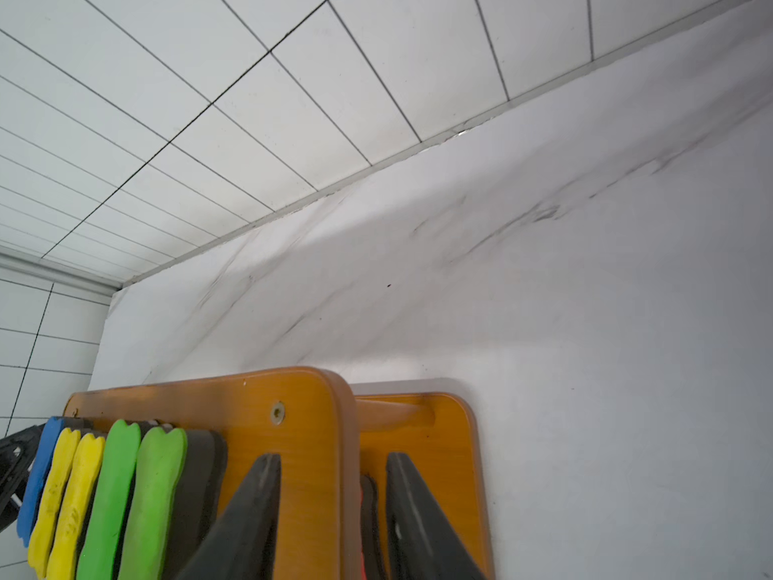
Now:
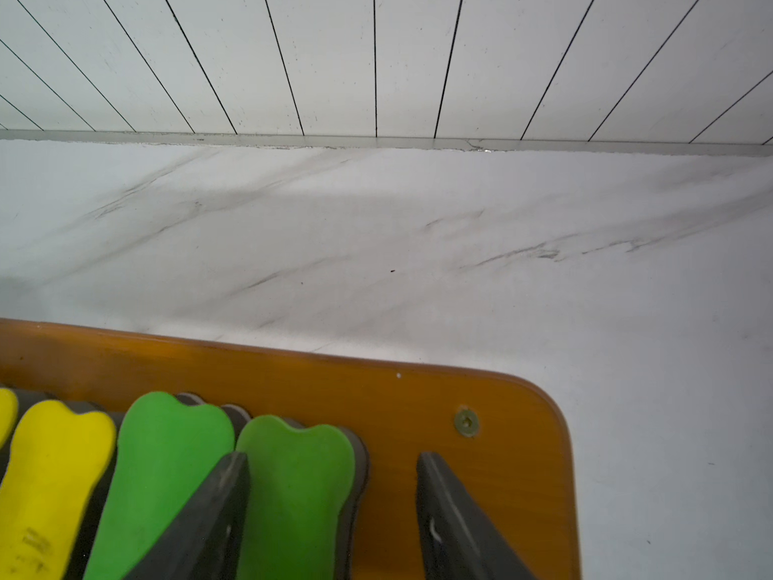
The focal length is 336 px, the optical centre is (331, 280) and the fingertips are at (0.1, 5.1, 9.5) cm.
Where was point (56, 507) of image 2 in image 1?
[82, 494]
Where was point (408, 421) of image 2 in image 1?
[247, 419]
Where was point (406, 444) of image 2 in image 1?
[247, 438]
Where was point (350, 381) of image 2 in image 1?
[220, 394]
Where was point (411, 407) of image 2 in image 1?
[249, 407]
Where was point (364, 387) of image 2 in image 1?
[227, 397]
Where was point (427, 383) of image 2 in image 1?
[258, 386]
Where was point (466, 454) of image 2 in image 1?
[275, 440]
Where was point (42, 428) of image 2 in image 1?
[83, 449]
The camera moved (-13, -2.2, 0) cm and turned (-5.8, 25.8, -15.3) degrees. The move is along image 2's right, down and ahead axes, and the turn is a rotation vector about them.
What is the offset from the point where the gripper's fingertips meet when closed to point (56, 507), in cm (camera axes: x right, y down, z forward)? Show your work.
In image 1: (82, 494)
Lens distortion: small
With the camera's turn undone = (82, 494) rotated by (5.8, -25.8, 15.3) degrees = (-369, 441)
Shift in x = -369 - 56 = -425 px
Pixels from centre = -369 - 331 = -700 px
Depth = (focal length * move right - pixels from centre * move ahead) / shift = (336 * (-13) - (-700) * 0) / (-425) = (-4368 - 0) / (-425) = -4368 / (-425) = 10.3 cm
Right of the camera ≈ -8.5 cm
Down from the camera ≈ 6.5 cm
Offset = (right, down, depth) - fingertips = (-8.5, 6.5, 10.3) - (0.1, 5.1, 9.5) = (-8.6, 1.4, 0.8) cm
If I closed now, would that point be between the fingertips? no
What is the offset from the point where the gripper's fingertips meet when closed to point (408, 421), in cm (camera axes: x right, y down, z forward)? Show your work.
In image 1: (247, 419)
Lens distortion: small
With the camera's turn undone = (247, 419) rotated by (5.8, -25.8, 15.3) degrees = (18, 357)
Shift in x = 18 - 408 = -390 px
Pixels from centre = 18 - 331 = -313 px
Depth = (focal length * move right - pixels from centre * move ahead) / shift = (336 * (-13) - (-313) * 0) / (-390) = (-4368 - 0) / (-390) = -4368 / (-390) = 11.2 cm
Right of the camera ≈ 2.6 cm
Down from the camera ≈ 4.4 cm
Offset = (right, down, depth) - fingertips = (2.6, 4.4, 11.2) - (0.1, 5.1, 9.5) = (2.5, -0.7, 1.7) cm
If I closed now, would that point be between the fingertips? no
